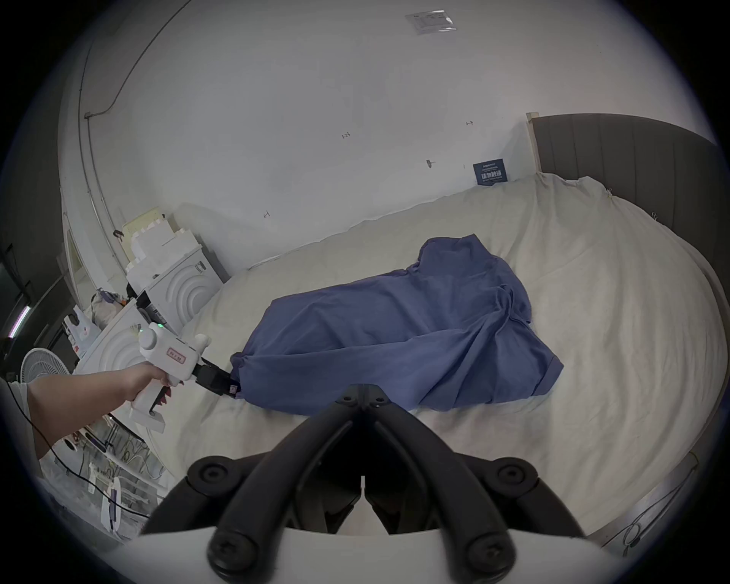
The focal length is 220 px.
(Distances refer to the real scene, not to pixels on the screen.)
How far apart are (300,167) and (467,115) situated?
922 millimetres

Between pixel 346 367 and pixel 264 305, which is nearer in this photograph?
pixel 346 367

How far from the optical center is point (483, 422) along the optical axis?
0.19 m

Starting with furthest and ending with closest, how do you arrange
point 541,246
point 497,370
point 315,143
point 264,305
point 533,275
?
point 315,143
point 264,305
point 541,246
point 533,275
point 497,370

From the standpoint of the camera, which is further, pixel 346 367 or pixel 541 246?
pixel 541 246

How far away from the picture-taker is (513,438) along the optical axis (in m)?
0.16

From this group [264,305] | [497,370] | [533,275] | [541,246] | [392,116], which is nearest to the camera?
[497,370]

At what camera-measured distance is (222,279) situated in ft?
4.86

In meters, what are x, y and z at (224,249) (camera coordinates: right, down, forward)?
(-1.058, -0.325, 1.388)

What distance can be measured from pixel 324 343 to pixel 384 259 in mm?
305

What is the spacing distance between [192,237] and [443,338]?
175.7 cm

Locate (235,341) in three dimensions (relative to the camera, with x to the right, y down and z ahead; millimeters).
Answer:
(-384, 146, 555)

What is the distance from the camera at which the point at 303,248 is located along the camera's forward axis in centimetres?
109.7

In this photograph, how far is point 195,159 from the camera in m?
0.99

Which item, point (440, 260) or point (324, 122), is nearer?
point (440, 260)

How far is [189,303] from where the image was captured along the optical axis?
1.09m

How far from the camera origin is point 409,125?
832mm

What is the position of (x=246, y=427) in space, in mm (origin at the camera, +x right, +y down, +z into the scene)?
(-207, 238, 293)

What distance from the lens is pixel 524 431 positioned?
6.20 inches

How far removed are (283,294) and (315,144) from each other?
0.82 m

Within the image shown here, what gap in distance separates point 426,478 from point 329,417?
0.147 feet

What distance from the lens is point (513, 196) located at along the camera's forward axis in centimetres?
61.3
